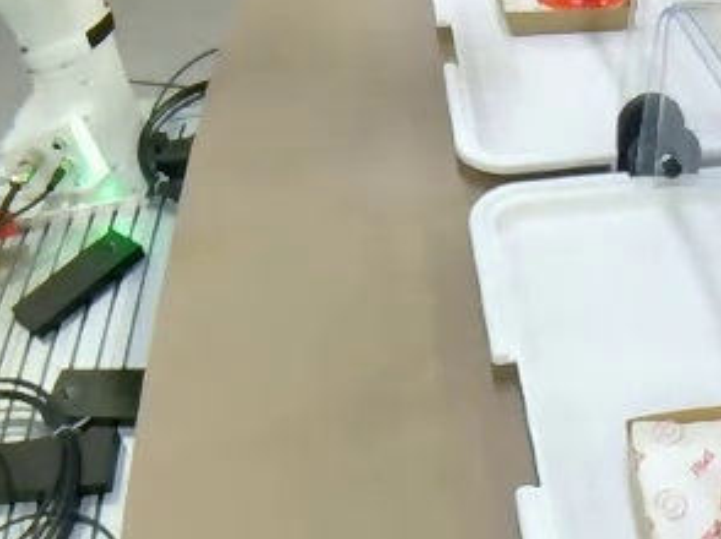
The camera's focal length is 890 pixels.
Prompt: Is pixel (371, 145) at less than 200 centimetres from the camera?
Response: yes

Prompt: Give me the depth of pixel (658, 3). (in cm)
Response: 58.2

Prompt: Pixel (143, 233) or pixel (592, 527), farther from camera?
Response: pixel (143, 233)

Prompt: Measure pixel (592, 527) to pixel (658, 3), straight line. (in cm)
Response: 36.1

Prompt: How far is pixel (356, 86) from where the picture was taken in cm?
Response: 87.8

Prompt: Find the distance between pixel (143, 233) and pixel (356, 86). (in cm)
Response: 29.8

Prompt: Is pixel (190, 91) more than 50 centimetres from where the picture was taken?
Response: yes

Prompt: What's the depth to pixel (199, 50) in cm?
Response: 274.0

